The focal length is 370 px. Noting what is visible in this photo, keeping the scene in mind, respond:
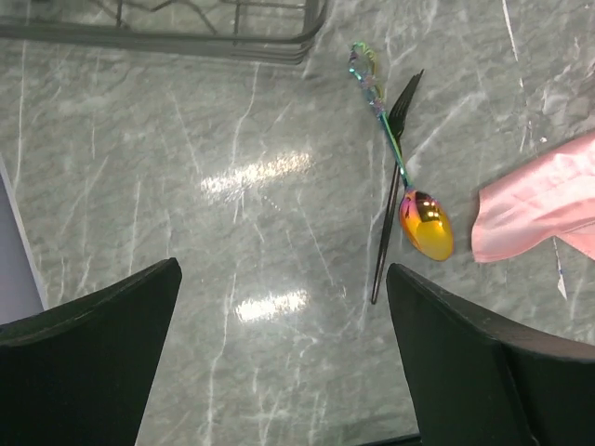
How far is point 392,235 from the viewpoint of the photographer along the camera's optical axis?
1.137 feet

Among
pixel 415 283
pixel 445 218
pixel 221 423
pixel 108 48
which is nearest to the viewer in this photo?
pixel 415 283

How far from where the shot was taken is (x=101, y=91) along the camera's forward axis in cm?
34.9

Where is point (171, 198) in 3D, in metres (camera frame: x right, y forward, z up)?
(-0.121, 0.354, 0.026)

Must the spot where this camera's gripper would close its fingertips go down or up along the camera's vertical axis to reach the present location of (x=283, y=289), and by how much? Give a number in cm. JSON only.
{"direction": "down", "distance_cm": 4.5}

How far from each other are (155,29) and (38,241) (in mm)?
240

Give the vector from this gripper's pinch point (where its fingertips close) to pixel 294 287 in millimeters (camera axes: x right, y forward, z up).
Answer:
(4, 207, -43)

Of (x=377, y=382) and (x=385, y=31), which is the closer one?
(x=385, y=31)

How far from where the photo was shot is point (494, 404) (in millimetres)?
68

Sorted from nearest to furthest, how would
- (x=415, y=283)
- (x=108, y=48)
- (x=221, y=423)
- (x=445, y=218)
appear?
(x=415, y=283) → (x=445, y=218) → (x=108, y=48) → (x=221, y=423)

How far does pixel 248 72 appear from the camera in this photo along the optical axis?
34.0 centimetres

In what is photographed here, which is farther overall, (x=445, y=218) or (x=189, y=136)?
(x=189, y=136)

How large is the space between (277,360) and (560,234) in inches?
11.67

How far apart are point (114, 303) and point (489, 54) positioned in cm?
36.8

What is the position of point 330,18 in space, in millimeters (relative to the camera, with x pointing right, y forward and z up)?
(32, 333, 191)

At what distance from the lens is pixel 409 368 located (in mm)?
119

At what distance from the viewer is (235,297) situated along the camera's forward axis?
36.0cm

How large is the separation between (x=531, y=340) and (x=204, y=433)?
38.7cm

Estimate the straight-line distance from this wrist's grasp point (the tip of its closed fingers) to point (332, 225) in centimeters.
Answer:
20.4

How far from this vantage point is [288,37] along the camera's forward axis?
336mm

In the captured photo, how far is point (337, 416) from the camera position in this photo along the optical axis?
0.365 m

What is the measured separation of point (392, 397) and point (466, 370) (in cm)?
32.1

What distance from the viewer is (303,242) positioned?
1.154ft

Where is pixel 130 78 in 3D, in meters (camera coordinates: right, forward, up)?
(-0.159, 0.346, 0.141)

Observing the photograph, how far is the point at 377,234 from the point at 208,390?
0.233 metres

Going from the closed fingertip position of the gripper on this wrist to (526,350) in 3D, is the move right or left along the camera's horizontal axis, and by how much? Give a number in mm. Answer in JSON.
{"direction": "right", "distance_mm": 45}
